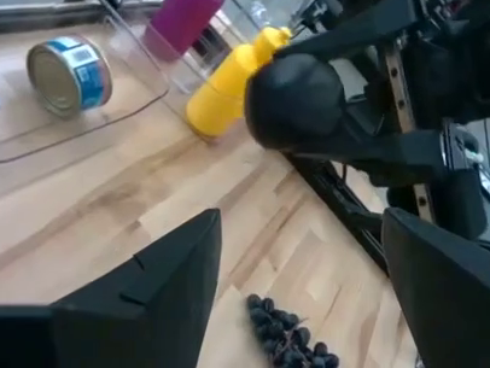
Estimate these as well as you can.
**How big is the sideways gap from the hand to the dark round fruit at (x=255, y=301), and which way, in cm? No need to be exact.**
Left 3 cm.

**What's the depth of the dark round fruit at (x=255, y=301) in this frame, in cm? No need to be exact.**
47 cm.

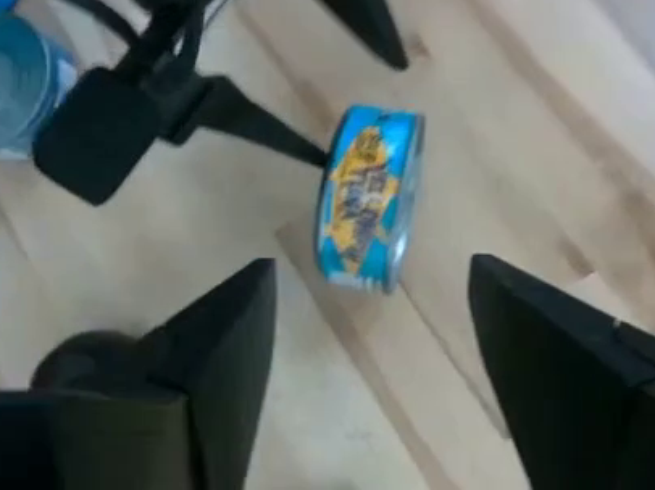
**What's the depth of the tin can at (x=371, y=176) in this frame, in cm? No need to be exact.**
21 cm.

